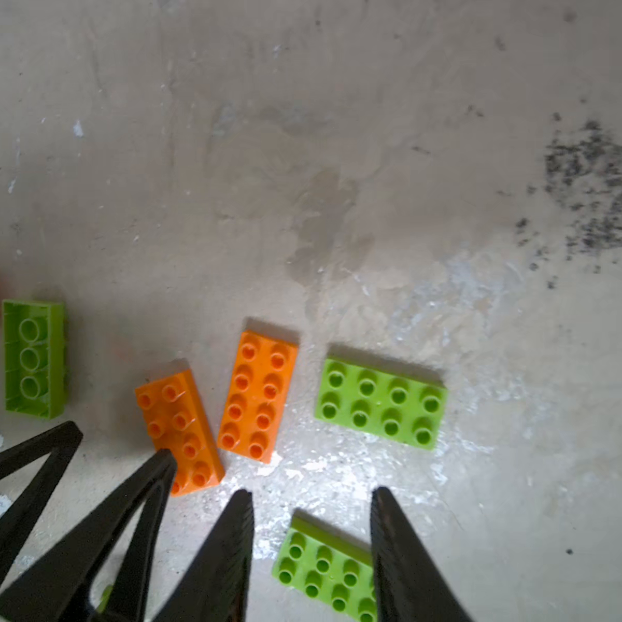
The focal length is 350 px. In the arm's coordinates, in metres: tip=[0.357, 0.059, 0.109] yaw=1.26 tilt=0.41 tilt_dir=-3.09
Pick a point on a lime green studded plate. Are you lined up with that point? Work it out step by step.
Lime green studded plate: pixel (325, 570)
Where the gripper would land: (336, 400)
Offset right in the picture ≈ -0.005 m
Offset up in the picture ≈ -0.091 m
Picture right, in the arm's axes = (cos(yaw), sin(yaw)) = (cos(1.26), sin(1.26)) = (0.306, 0.952)
Picture up, in the arm's axes = (-sin(yaw), cos(yaw)) = (-0.952, 0.306)
Move = offset right * picture right + offset up * picture up = -0.005 * (0.306, 0.952) + (-0.091) * (-0.952, 0.306) = (0.085, -0.033) m
Goal = tip + move = (0.357, 0.059) + (0.085, -0.033) = (0.442, 0.026) m
Length of the move = sqrt(0.085^2 + (-0.033)^2) = 0.091 m
Lined up (within 0.02 m)? 0.091 >= 0.02, so no
